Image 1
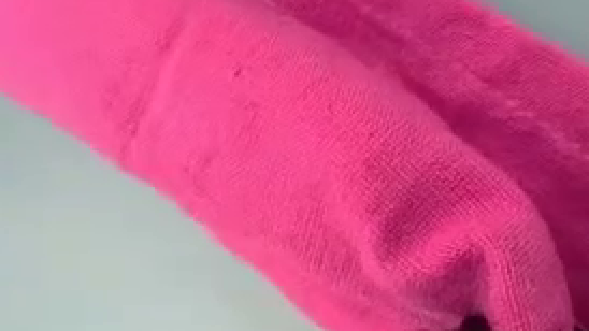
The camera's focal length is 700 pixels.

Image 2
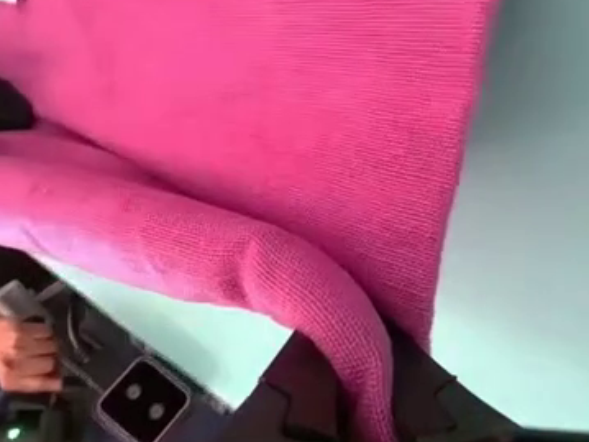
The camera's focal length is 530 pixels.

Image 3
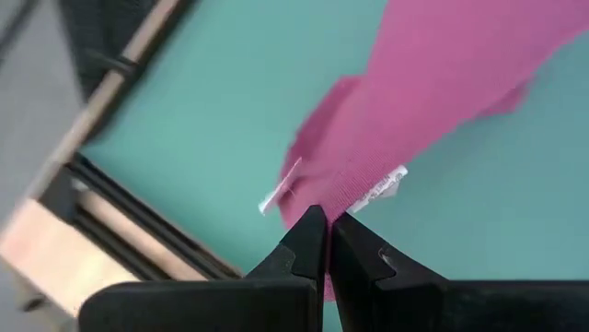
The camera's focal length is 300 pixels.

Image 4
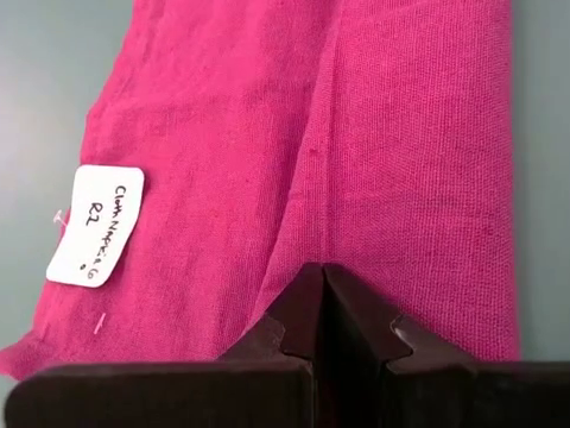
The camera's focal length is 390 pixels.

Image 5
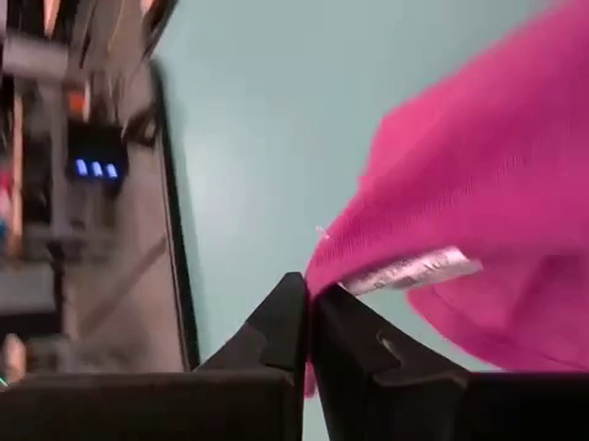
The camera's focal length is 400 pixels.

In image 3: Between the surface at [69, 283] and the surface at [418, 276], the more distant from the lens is the surface at [69, 283].
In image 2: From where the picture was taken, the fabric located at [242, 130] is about 5 inches away.
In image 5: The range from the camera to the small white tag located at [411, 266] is 4 inches.
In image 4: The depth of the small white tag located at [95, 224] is 6 inches.
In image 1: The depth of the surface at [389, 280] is 4 inches.
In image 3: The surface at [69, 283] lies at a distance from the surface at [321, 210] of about 18 inches.
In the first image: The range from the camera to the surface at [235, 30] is 5 inches.
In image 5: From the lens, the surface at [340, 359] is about 3 inches away.
